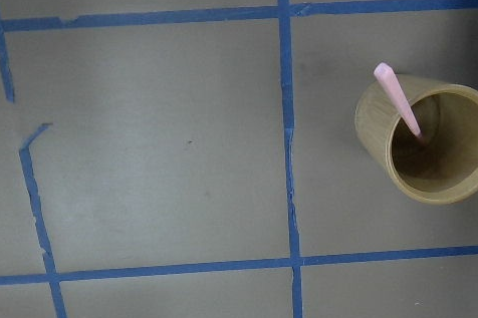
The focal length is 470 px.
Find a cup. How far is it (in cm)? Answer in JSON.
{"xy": [441, 170], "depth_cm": 37.0}
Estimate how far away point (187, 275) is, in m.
0.473
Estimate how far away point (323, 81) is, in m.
0.419
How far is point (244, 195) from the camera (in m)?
0.449
